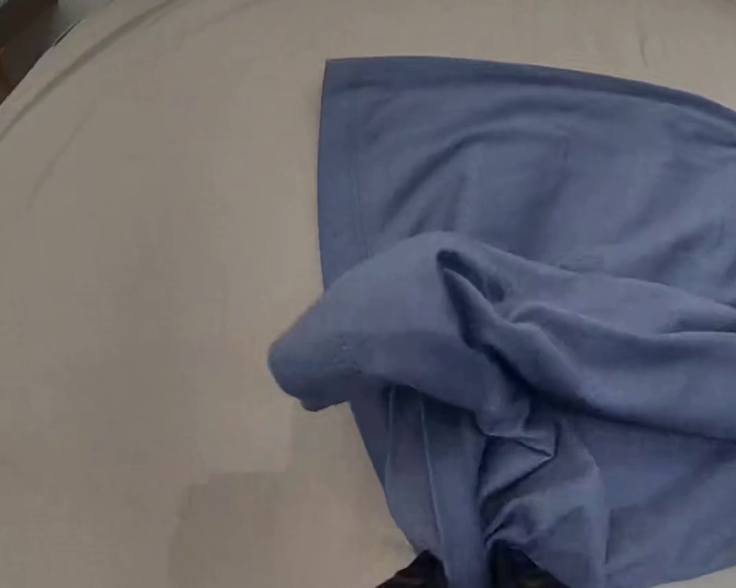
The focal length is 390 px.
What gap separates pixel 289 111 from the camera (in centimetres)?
22.8

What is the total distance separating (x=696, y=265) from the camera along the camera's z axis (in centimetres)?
14.1

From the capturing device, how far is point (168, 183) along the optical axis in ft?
0.726

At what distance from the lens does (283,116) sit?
0.227m

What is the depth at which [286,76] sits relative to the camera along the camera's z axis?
24.4cm

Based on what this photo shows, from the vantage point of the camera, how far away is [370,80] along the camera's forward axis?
0.222 m

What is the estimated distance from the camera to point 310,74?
24.1 cm

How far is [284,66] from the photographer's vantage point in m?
0.250

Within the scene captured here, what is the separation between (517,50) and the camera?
0.735ft
